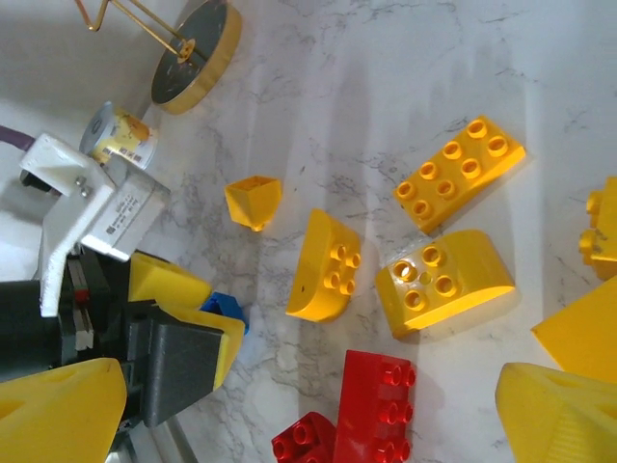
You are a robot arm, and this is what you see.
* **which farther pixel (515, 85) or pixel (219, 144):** pixel (219, 144)
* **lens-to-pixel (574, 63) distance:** 189 millimeters
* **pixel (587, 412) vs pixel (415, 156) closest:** pixel (587, 412)
